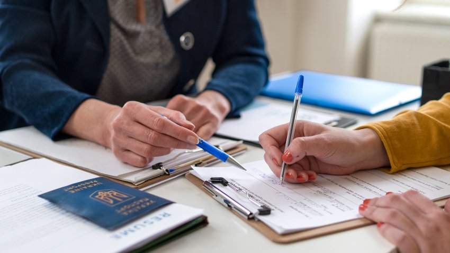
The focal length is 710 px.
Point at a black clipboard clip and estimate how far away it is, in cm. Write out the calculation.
Location: (232, 201)
Edges: (203, 181), (266, 215)
Size in pixels = sqrt((266 - 203)^2 + (215 - 181)^2) = 72 px
Actual size ≈ 8.8 cm
Depth = focal length * actual size / size in pixels = 710 * 8.8 / 72 = 86.8 cm
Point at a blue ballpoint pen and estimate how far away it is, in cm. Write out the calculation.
Location: (292, 121)
Edges: (279, 183), (302, 74)
Size in pixels = sqrt((302 - 279)^2 + (183 - 74)^2) = 111 px
Actual size ≈ 14.5 cm
Depth = focal length * actual size / size in pixels = 710 * 14.5 / 111 = 92.7 cm
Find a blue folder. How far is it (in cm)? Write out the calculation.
Location: (343, 91)
Edges: (266, 86), (420, 97)
Size in pixels = sqrt((420 - 266)^2 + (97 - 86)^2) = 154 px
Actual size ≈ 30.4 cm
Depth = focal length * actual size / size in pixels = 710 * 30.4 / 154 = 140.2 cm
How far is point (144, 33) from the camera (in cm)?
135.8
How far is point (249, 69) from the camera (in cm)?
139.5
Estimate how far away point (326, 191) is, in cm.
90.7
